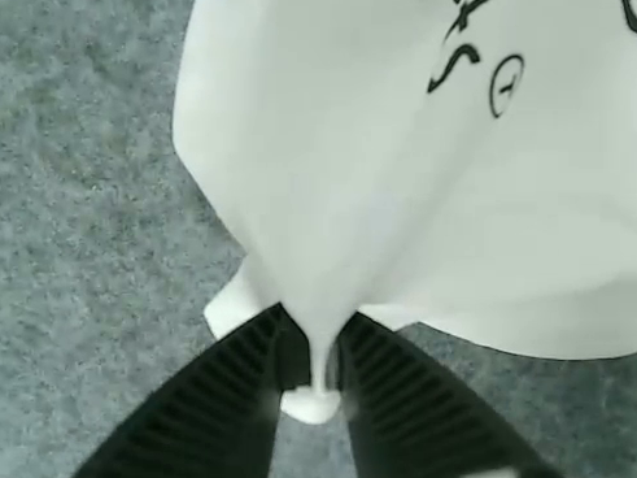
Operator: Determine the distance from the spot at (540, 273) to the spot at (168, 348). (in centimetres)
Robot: 12.4 cm
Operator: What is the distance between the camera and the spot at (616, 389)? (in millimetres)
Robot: 208 mm
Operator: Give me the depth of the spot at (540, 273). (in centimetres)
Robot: 17.0 cm
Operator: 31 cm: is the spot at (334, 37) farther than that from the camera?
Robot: no
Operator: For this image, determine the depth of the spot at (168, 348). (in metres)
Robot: 0.203 m
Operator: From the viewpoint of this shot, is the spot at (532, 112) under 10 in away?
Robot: yes
